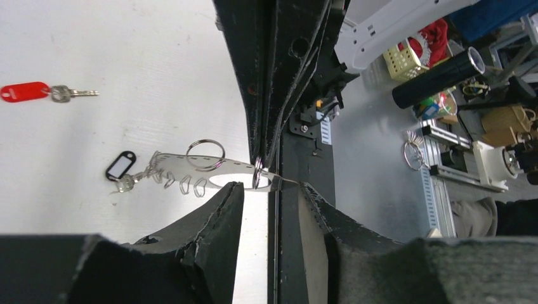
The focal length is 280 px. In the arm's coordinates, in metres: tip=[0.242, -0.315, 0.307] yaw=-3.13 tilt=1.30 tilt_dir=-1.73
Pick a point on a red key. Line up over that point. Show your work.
Red key: at (16, 93)
Spot straight below the gripper: (164, 232)
Offset right in the image: about -0.200 m
Offset up in the image: about 0.153 m
Image right, in the arm's axes = (cos(yaw), sin(yaw)) = (cos(-3.13), sin(-3.13)) = (-1.000, -0.012)
Image up, in the arm's axes = (-sin(yaw), cos(yaw)) = (0.012, -1.000)
Move = offset right * image right + offset up * image up = -0.200 * (-1.000, -0.012) + 0.153 * (0.012, -1.000) = (0.202, -0.151) m
Target = tip + move = (0.242, -0.315) + (0.202, -0.151) = (0.444, -0.466) m
Length of the move = sqrt(0.202^2 + (-0.151)^2) = 0.252 m
Lined up before moving (within 0.02 m)? 0.252 >= 0.02, so no
